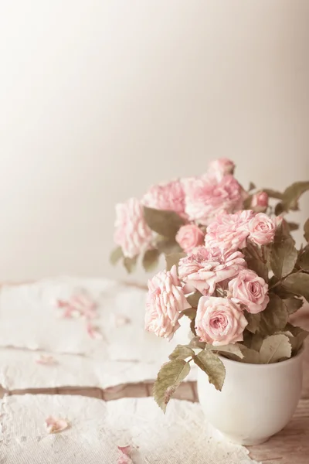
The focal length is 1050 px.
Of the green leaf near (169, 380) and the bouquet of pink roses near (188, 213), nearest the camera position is the green leaf.
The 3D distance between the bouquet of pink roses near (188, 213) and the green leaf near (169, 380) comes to 0.230 m.
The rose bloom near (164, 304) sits 0.951 m from the camera.
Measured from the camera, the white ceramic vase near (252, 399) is 1.016 m away.
